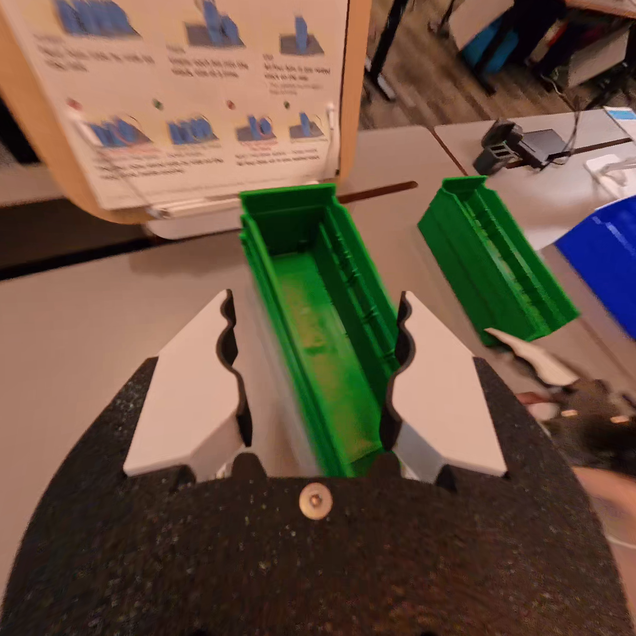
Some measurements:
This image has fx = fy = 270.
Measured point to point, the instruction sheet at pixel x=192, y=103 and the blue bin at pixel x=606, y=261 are 78.7 cm apart.
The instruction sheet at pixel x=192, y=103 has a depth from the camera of 26.0 cm.
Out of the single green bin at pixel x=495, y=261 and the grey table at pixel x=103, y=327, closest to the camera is the grey table.
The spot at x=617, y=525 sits 31.3 cm from the camera.
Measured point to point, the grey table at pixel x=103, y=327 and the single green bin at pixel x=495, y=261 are 54.4 cm apart.
